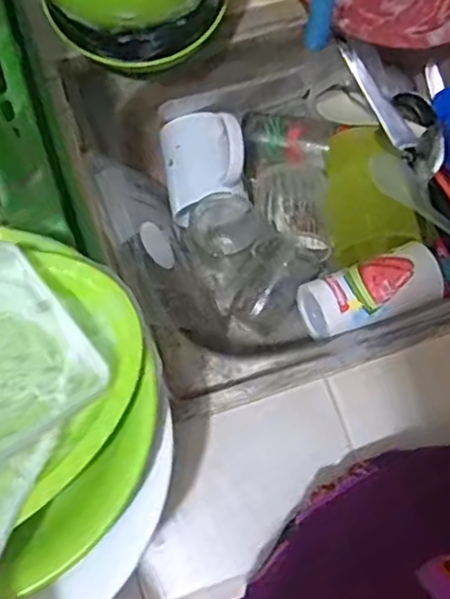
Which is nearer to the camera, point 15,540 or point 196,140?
point 15,540

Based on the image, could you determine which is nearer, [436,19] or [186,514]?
[186,514]

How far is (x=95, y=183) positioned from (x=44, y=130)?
0.064m

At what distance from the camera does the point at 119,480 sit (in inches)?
16.34

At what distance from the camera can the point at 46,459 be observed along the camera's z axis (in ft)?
1.261

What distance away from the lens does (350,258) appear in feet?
2.191

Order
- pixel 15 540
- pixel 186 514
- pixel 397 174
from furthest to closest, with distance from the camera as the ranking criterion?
pixel 397 174
pixel 186 514
pixel 15 540

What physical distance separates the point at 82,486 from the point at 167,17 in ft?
1.215

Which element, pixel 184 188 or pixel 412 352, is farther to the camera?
pixel 184 188

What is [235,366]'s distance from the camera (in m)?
0.587

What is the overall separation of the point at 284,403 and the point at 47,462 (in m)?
0.245

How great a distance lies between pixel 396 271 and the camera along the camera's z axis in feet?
2.045

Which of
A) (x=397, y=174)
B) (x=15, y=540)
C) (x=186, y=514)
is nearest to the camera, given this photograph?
(x=15, y=540)

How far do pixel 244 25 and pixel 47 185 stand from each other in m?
0.301

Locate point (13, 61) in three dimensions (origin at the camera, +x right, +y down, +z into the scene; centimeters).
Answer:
(-17.9, -20.2, 55.2)

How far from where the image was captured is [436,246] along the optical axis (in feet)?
2.233

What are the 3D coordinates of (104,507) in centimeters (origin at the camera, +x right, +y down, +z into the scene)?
(-7.4, 12.8, 41.2)

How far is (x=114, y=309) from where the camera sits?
0.421m

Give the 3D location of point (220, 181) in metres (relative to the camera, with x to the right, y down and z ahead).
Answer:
(-0.004, -0.117, 0.641)

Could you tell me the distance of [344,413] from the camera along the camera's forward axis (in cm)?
56.8

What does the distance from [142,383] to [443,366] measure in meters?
0.294

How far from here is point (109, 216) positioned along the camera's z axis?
0.600 meters

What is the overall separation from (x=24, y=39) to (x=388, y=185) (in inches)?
15.42
